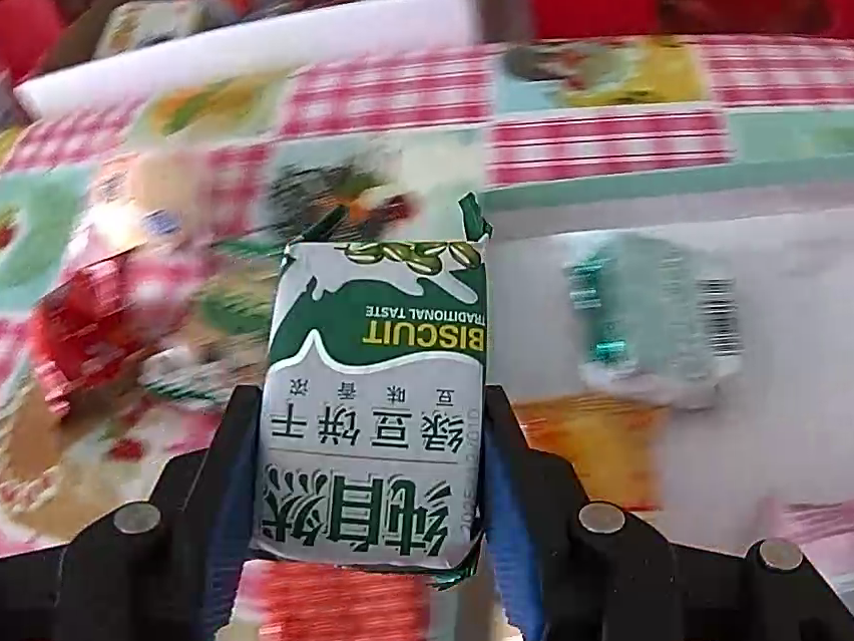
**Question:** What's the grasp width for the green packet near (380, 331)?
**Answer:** 3.9 centimeters.

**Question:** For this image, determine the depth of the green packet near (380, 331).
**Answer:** 11.0 centimeters.

